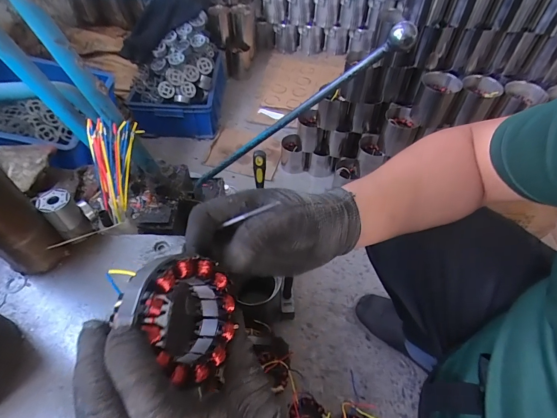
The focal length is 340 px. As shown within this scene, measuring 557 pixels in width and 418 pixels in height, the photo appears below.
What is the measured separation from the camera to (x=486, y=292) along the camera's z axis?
1.462 feet

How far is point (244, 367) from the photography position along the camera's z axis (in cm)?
24.7

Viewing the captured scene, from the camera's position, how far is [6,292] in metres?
0.418

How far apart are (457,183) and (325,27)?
150.6 centimetres

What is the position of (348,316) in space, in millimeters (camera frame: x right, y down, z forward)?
(176, 269, 847)

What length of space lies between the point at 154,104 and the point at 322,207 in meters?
1.043

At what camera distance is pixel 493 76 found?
0.850 meters

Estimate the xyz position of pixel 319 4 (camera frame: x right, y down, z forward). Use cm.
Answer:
(19.0, -94.4, 155.8)

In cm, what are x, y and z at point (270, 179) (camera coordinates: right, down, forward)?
(-2.9, -10.1, 116.6)

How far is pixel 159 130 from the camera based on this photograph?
1222mm

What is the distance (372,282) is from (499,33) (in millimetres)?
671

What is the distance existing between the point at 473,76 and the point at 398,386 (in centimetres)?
76.6

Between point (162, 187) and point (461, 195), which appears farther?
point (162, 187)

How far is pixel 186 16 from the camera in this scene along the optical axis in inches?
44.55

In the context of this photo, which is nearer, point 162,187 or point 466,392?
point 466,392

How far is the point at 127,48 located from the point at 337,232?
109.7cm

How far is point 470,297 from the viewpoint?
0.451 m

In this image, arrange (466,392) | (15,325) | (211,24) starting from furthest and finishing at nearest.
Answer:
(211,24) > (15,325) > (466,392)

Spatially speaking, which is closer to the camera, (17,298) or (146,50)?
(17,298)

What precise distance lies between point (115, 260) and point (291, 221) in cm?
29.3

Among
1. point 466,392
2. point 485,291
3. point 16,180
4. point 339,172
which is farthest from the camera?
point 339,172

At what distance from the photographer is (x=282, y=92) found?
144.2 centimetres

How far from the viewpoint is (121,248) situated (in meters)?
0.460
